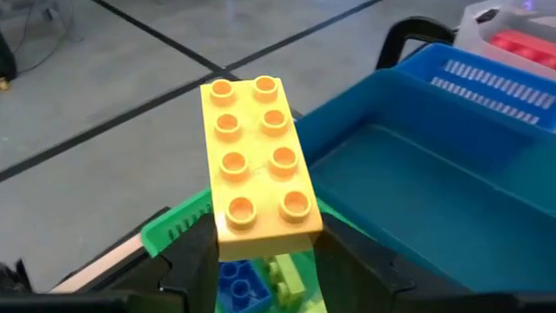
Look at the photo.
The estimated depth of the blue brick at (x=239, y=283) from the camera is 223 mm.
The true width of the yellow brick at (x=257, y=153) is 31 mm.
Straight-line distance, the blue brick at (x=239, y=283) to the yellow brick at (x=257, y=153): 143 mm.
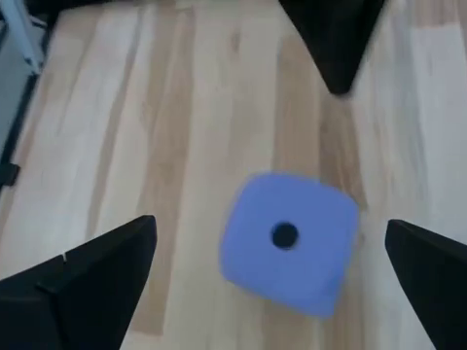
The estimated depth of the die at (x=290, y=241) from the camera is 191 mm.
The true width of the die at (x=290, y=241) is 77 mm.
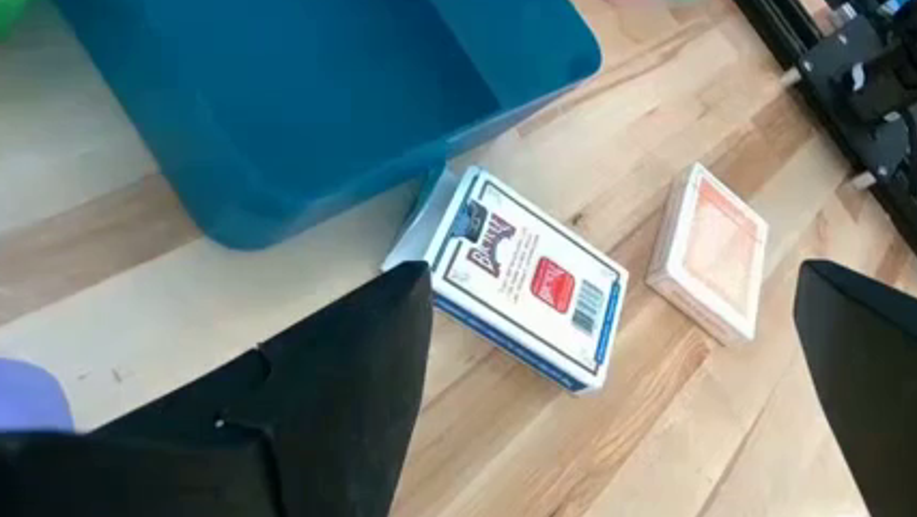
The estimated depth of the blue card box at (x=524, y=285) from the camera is 302 mm.
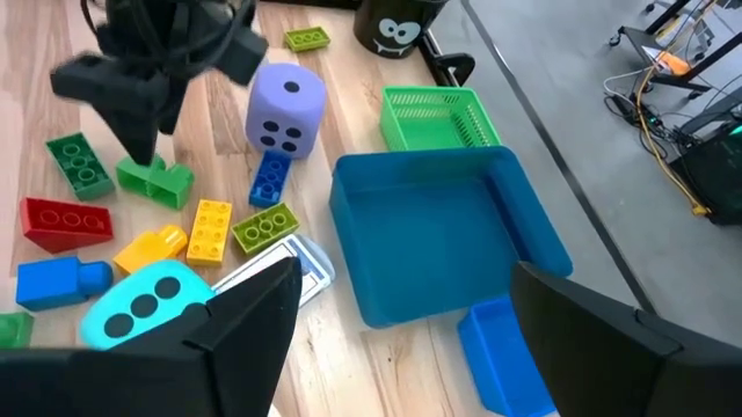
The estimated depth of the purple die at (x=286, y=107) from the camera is 396 mm.
